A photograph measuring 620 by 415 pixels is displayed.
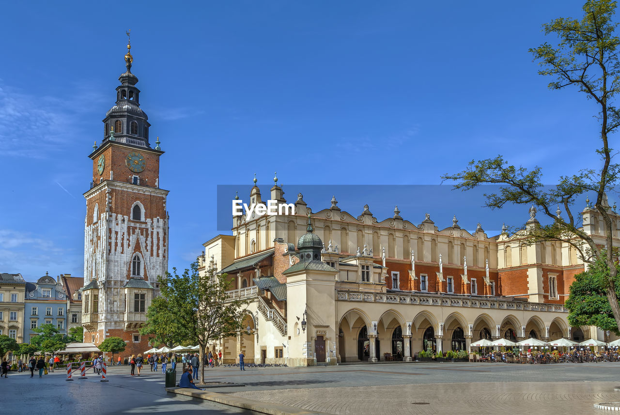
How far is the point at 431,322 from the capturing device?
51156 millimetres

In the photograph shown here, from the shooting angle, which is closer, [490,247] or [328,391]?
[328,391]

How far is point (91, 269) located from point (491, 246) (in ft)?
156

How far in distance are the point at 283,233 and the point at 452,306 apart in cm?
1682

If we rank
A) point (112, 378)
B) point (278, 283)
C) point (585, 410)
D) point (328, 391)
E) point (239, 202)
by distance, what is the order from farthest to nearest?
point (239, 202) > point (278, 283) > point (112, 378) > point (328, 391) > point (585, 410)

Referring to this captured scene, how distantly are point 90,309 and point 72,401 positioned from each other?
1969 inches

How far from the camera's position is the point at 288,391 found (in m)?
22.1

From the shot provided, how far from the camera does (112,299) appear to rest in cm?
6788

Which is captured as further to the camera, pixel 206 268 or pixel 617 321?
pixel 206 268

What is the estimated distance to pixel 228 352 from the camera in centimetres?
5259

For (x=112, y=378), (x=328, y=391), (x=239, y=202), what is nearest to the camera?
(x=328, y=391)

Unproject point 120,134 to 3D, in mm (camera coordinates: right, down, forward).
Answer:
(-23010, -8839, 73688)

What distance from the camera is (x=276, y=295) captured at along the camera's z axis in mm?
47531

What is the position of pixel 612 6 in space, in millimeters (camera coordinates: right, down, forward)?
(8857, -5910, 17766)

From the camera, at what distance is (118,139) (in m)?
73.3

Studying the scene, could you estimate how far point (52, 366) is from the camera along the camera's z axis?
58031 millimetres

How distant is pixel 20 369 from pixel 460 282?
151 ft

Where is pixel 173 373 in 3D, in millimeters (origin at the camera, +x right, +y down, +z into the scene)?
(-5612, 6814, 24844)

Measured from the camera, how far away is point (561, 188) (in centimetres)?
1931

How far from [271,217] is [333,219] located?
6.80 metres

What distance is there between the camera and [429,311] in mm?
50812

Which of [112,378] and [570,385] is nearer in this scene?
[570,385]

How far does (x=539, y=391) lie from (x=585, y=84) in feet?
34.2
